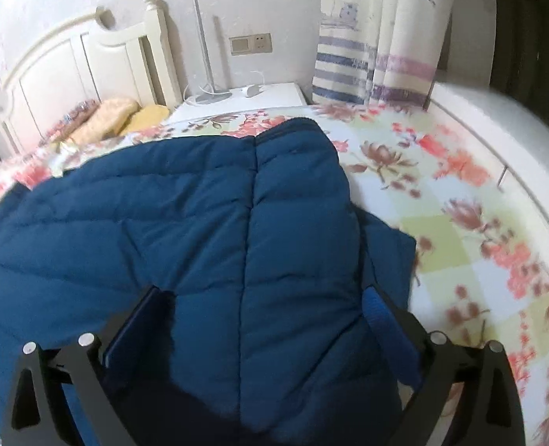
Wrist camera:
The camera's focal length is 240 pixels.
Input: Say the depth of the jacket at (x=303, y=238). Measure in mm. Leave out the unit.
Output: 127
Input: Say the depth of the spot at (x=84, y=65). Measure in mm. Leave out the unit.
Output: 719
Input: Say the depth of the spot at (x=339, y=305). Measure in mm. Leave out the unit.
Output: 108
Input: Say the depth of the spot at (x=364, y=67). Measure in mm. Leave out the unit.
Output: 596
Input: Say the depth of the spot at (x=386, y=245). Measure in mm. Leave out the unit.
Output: 143
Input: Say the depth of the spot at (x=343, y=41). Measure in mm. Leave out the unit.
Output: 571
